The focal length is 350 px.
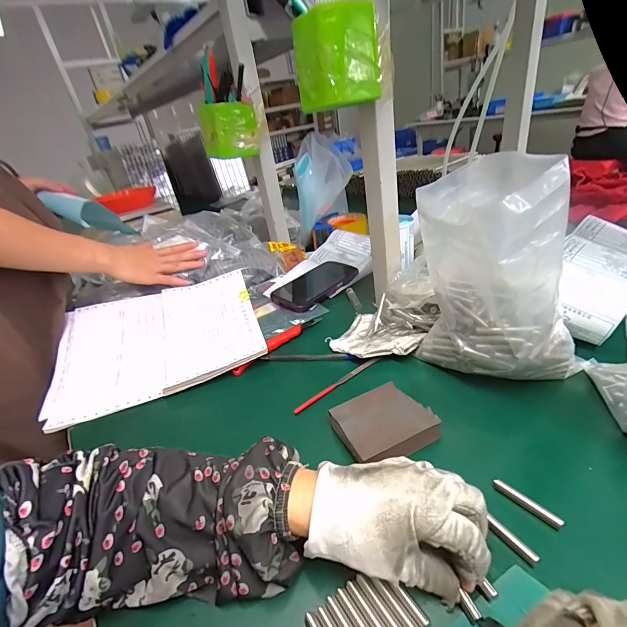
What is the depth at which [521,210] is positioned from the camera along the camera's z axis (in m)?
0.265

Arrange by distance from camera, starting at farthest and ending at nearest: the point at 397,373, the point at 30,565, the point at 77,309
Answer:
the point at 77,309, the point at 397,373, the point at 30,565

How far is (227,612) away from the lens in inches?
9.44

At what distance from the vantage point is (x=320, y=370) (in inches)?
18.28

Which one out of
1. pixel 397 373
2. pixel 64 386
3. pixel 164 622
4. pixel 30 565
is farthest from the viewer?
pixel 64 386

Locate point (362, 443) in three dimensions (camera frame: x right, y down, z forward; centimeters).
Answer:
(4.4, 11.7, 31.8)

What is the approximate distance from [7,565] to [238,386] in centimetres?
27.5

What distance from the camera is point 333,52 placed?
0.336 metres

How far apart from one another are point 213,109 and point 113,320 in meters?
0.375

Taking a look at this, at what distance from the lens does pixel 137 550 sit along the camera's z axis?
0.240 m

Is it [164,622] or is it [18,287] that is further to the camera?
[18,287]

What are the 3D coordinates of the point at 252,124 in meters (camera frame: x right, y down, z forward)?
(-0.105, -0.323, 0.607)

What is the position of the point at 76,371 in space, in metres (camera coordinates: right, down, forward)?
(-0.342, 0.084, 0.512)

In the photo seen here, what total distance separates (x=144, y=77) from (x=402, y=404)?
148.0cm

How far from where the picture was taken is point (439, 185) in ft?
1.133

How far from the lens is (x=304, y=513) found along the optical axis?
23.1 cm

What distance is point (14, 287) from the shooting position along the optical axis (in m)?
0.504

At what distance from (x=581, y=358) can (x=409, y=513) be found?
0.988ft

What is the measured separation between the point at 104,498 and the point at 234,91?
1.920 ft

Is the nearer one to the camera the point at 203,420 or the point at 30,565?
the point at 30,565

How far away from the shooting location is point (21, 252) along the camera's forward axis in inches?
18.92

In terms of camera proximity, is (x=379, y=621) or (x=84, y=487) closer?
(x=379, y=621)

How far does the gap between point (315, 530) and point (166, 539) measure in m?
0.105
